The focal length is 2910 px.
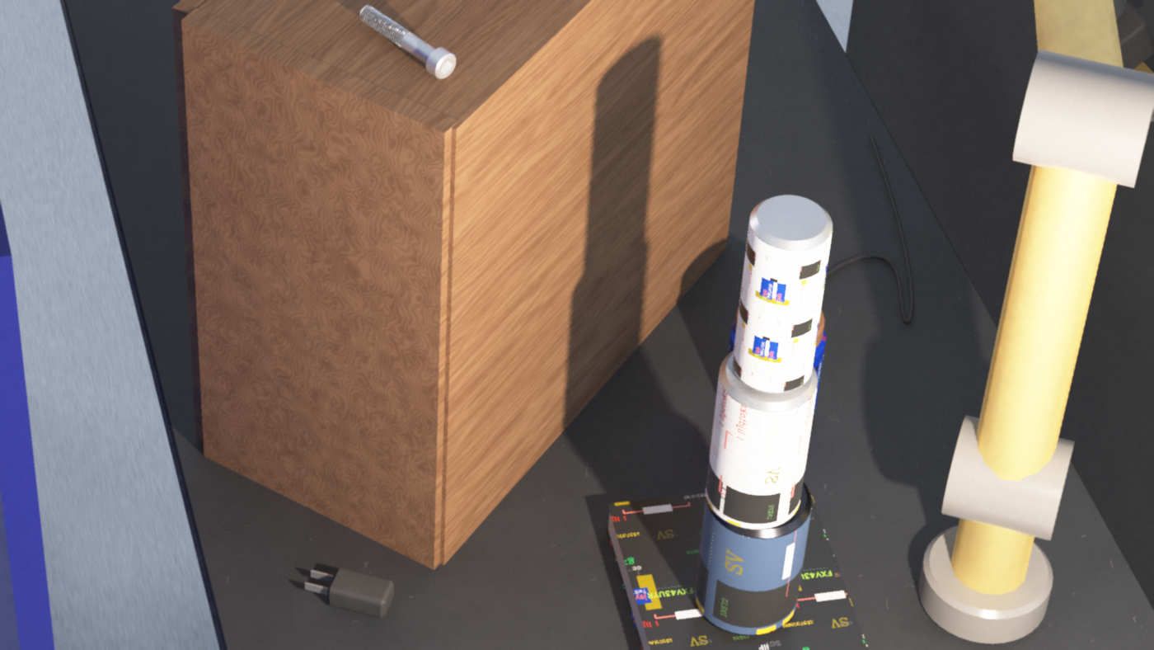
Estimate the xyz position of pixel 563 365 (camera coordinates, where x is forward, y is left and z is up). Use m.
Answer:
(2.205, 0.010, -0.031)

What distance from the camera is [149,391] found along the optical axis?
319.1 cm

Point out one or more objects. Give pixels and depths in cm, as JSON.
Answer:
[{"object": "charger", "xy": [355, 591], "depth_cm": 210.2}]

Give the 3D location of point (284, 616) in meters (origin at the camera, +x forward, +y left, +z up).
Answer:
(2.107, 0.212, -0.211)

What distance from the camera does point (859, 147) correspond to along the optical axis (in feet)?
8.318

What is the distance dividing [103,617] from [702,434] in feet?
3.018

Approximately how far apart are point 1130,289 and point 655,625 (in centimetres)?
74.6

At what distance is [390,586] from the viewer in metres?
2.109

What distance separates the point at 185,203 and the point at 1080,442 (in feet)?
3.511

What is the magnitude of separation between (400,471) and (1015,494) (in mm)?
439

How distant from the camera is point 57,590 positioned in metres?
2.973

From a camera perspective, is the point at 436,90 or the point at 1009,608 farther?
the point at 1009,608

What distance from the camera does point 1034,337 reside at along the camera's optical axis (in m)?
1.948

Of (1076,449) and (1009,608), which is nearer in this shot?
(1009,608)

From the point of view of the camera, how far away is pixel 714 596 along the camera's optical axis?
206.3 centimetres

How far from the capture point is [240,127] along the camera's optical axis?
1.972 metres

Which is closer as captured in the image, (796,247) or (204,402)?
(796,247)

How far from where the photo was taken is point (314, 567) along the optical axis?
7.030 ft
